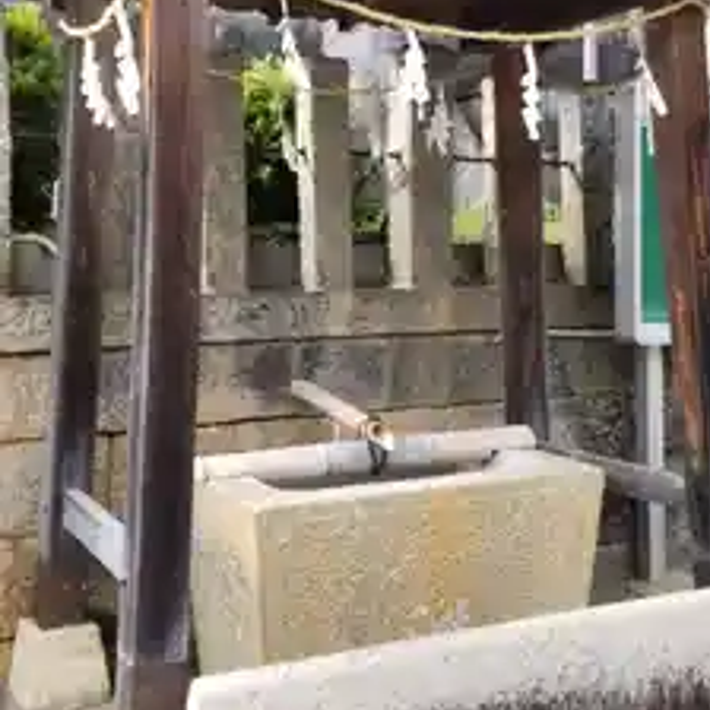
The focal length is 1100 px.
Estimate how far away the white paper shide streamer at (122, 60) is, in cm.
278.5
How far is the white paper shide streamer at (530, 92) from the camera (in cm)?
323.8
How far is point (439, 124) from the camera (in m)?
4.432
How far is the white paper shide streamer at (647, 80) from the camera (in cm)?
343.0
